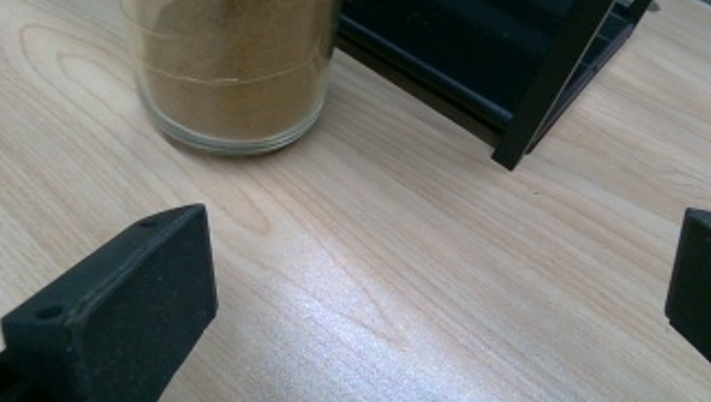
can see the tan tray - false
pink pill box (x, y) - not in frame
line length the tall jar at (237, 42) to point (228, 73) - 0.7cm
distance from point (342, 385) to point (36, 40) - 11.4cm
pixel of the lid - not in this picture
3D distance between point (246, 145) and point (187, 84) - 1.8cm
